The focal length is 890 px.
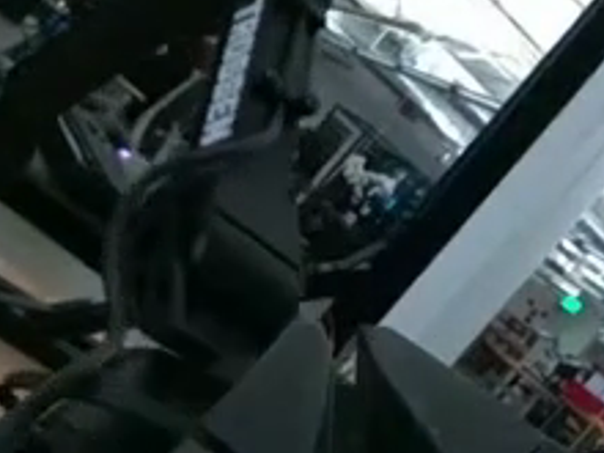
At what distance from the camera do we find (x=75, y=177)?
92.3 cm

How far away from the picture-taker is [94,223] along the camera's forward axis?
3.024ft

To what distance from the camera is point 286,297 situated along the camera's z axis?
34.2 cm

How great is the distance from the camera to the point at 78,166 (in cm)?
92.5

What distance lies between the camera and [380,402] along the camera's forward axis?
0.288 feet

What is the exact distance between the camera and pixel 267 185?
1.182 feet

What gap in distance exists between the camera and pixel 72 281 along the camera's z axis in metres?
0.872

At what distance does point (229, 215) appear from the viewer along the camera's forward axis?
337 mm

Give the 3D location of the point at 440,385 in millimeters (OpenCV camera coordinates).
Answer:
(13, 15, 87)

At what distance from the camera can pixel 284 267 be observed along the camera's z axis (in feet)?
1.143
